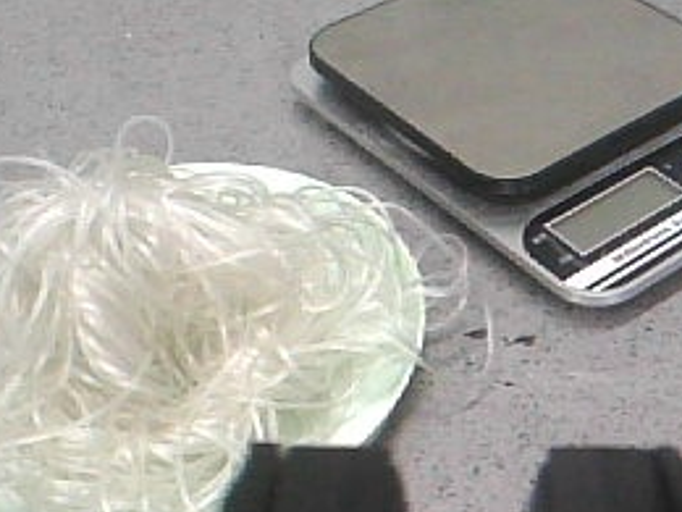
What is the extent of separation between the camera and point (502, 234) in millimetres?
462

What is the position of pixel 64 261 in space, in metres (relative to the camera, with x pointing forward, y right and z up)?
(0.381, -0.079, -0.001)

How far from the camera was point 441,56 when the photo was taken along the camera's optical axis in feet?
1.744

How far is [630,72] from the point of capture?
0.512m

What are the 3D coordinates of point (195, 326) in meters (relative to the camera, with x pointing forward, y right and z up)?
(0.392, -0.043, -0.021)

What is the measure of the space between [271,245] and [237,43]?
258mm

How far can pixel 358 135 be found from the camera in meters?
0.523

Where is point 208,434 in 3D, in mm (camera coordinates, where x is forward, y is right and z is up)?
(391, -39, -53)

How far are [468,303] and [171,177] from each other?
0.421ft

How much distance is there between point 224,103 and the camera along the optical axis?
588mm

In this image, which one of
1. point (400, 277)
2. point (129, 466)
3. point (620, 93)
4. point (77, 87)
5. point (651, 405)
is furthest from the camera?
point (77, 87)

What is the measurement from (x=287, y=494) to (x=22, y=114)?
0.519 meters

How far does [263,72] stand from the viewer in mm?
607

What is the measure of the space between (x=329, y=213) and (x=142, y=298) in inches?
4.14

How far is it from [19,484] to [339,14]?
32.6cm

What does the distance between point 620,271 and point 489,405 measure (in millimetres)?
66

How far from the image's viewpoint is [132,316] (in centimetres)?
38.3

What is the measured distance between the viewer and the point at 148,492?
1.261ft

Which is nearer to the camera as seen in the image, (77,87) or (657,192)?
(657,192)

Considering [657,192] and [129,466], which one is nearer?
[129,466]

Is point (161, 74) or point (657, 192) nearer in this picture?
point (657, 192)

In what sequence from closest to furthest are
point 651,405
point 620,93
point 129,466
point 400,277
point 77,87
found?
point 129,466 → point 651,405 → point 400,277 → point 620,93 → point 77,87

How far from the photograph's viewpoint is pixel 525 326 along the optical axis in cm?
45.5
